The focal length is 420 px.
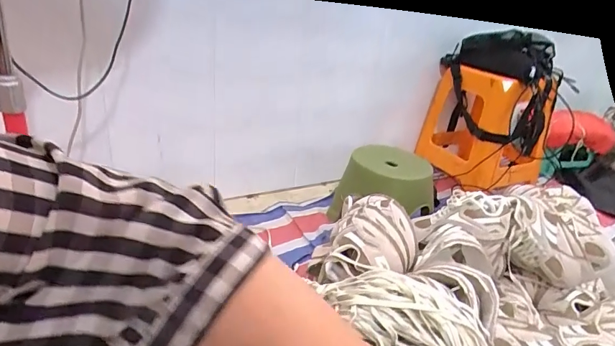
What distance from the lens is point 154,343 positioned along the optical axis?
8.72 inches

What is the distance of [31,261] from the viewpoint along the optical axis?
178 millimetres

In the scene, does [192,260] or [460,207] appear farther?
[460,207]

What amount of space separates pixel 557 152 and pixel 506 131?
0.665 meters

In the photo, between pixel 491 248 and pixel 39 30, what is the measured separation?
114.3 centimetres

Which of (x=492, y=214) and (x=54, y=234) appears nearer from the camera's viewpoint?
(x=54, y=234)

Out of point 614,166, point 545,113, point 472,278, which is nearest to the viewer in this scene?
point 472,278

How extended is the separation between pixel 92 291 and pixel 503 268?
3.294ft

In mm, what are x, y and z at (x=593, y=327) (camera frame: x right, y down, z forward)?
(588, 318, 852)

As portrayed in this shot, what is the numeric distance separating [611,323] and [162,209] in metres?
1.037

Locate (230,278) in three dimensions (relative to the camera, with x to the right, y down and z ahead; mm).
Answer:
(-39, 54, 212)

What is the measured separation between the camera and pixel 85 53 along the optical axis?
1095mm

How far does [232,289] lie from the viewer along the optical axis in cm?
21.0

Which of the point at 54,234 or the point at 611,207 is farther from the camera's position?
the point at 611,207

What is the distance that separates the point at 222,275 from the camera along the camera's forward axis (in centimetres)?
21.2

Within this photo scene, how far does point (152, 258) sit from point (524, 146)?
1.531 meters

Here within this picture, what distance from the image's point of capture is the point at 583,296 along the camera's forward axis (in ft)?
3.126

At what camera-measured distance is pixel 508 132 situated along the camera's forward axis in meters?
1.410

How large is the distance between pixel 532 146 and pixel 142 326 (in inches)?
62.31

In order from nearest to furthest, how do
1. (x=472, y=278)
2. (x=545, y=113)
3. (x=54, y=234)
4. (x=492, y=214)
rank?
(x=54, y=234) < (x=472, y=278) < (x=492, y=214) < (x=545, y=113)

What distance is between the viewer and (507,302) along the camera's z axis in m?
0.891

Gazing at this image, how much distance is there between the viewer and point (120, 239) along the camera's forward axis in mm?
199

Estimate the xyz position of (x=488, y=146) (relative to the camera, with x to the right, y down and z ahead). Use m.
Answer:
(0.633, -0.092, 1.454)
